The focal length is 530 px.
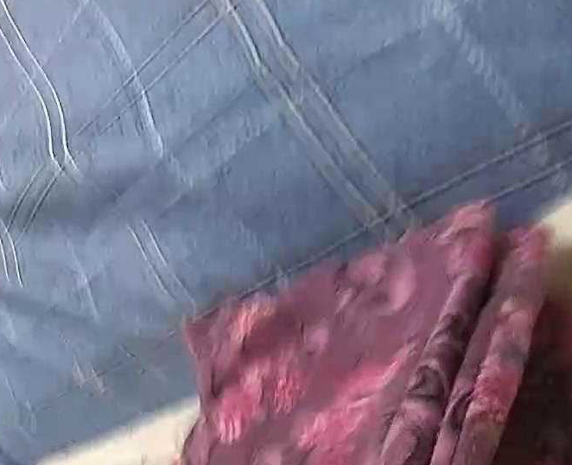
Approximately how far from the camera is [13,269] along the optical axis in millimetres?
363

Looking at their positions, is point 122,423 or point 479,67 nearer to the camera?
point 479,67

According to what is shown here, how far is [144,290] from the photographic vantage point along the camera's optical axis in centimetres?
30.2

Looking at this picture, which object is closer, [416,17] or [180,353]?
[416,17]

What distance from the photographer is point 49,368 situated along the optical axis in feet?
1.284

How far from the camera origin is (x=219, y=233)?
0.259 metres

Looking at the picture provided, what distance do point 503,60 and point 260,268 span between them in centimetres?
14.5

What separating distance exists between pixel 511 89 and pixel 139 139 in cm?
17.6

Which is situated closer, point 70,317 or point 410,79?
point 410,79

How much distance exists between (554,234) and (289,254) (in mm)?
117

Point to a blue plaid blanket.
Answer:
(390, 22)

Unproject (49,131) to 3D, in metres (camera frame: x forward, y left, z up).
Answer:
(0.295, 0.143, 0.066)

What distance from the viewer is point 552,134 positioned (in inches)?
6.85

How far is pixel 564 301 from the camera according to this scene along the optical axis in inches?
6.66

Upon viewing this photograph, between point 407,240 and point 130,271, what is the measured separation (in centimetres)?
16.8

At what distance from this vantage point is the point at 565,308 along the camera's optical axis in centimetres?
16.7

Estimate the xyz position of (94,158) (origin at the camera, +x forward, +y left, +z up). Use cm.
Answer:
(28.1, 10.7, 4.5)

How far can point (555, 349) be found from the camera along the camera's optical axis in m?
0.157
